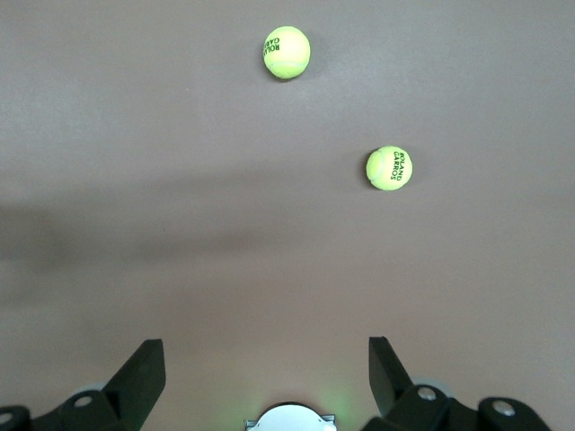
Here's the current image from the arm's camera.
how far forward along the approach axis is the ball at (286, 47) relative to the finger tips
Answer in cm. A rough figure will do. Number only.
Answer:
34
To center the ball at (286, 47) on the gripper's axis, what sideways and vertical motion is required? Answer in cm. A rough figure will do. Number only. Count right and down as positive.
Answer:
1, -25
